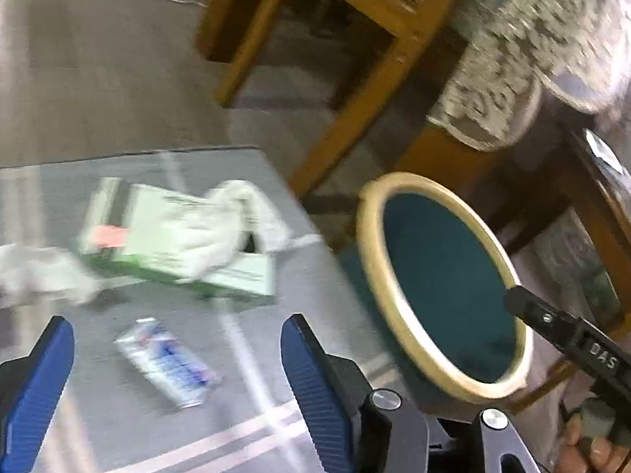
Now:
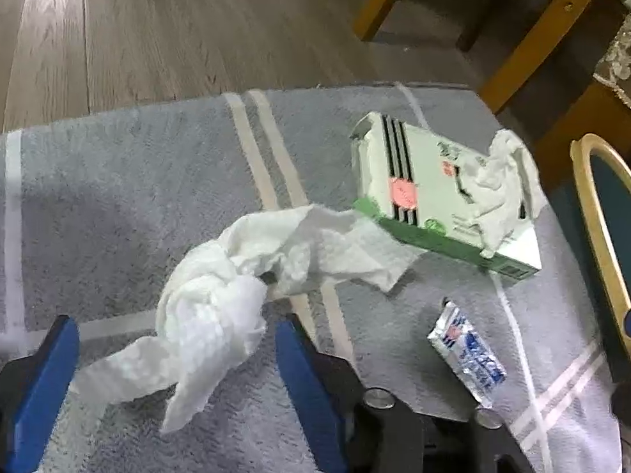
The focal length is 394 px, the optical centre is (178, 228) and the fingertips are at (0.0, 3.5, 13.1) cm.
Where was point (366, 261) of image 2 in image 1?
[60, 283]
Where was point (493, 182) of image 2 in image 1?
[206, 224]
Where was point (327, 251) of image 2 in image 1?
[36, 276]
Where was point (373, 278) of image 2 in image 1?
[67, 295]
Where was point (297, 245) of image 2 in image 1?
[8, 269]
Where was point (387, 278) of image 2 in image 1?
[78, 296]
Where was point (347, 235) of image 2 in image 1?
[51, 265]
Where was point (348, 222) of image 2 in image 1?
[48, 256]
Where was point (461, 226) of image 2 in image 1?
[160, 259]
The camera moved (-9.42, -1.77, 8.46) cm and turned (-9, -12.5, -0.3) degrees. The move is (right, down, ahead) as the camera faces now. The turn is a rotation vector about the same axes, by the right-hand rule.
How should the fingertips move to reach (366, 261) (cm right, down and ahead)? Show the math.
In image 1: (60, 283)
Lens distortion: too large to triangulate
Depth ≈ 14.8 cm
Right of the camera ≈ 7.7 cm
Down from the camera ≈ 1.4 cm
Offset = (right, down, depth) − fingertips = (7.7, 1.4, 14.8) − (0.0, 3.5, 13.1) = (7.7, -2.1, 1.7) cm
Would closing now pinch that exact spot? no
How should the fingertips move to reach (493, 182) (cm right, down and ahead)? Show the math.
In image 1: (206, 224)
Lens distortion: too large to triangulate
Depth ≈ 15.7 cm
Right of the camera ≈ 16.6 cm
Down from the camera ≈ -2.4 cm
Offset = (right, down, depth) − fingertips = (16.6, -2.4, 15.7) − (0.0, 3.5, 13.1) = (16.6, -5.9, 2.6) cm
Would closing now pinch that exact spot? no
